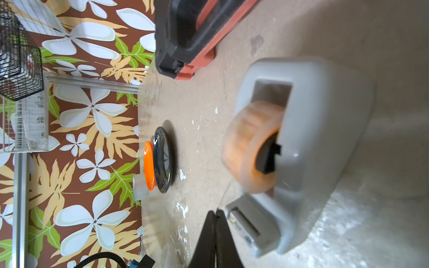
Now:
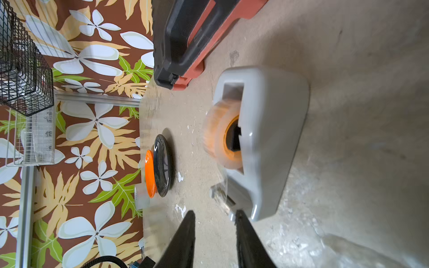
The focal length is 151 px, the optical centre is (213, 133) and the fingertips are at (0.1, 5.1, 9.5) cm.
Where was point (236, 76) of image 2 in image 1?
[279, 71]
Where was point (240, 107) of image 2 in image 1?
[284, 118]
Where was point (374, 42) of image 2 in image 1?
out of view
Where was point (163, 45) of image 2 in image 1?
[168, 25]
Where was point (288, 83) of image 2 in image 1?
[354, 85]
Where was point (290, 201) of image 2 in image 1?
[327, 232]
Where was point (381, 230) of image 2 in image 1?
out of view
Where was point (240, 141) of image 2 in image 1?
[277, 161]
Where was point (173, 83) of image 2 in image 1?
[177, 71]
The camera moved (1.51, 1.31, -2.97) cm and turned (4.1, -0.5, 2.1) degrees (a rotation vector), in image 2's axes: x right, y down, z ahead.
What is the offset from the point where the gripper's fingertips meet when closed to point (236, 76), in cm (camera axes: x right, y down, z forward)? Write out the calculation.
Same point in image 1: (279, 71)
Lens distortion: small
Corrected for the turn = (279, 71) rotated by (-4.1, 0.5, -2.1) degrees = (277, 81)
Disparity in x = 277 - 236 = 41 px
Pixels from centre = 277 - 213 = 64 px
Depth = (focal length × move right - pixels from centre × move ahead) / disparity = (151 × 1.51 - 64 × (-2.97)) / 41 = (228.01 - (-190.08)) / 41 = 418.09 / 41 = 10.2 cm
Right of the camera ≈ 1.6 cm
Down from the camera ≈ -3.6 cm
Offset = (right, down, depth) - fingertips = (1.6, -3.6, 10.2) - (0.1, 5.1, 9.5) = (1.5, -8.7, 0.7) cm
Would the fingertips close on that exact spot? no
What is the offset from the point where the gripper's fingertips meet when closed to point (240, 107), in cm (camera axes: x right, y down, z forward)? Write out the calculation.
Same point in image 1: (284, 118)
Lens distortion: small
Corrected for the turn = (284, 118) rotated by (-4.1, 0.5, -2.1) degrees = (285, 126)
Disparity in x = 285 - 240 = 45 px
Pixels from centre = 285 - 213 = 72 px
Depth = (focal length × move right - pixels from centre × move ahead) / disparity = (151 × 1.51 - 72 × (-2.97)) / 45 = (228.01 - (-213.84)) / 45 = 441.85 / 45 = 9.8 cm
Right of the camera = (x - centre x) × depth / focal length = (240 - 213) × 9.8 / 151 = 1.8 cm
Down from the camera = (y - centre y) × depth / focal length = (107 - 133) × 9.8 / 151 = -1.7 cm
Offset = (right, down, depth) - fingertips = (1.8, -1.7, 9.8) - (0.1, 5.1, 9.5) = (1.7, -6.8, 0.3) cm
Would the fingertips close on that exact spot? no
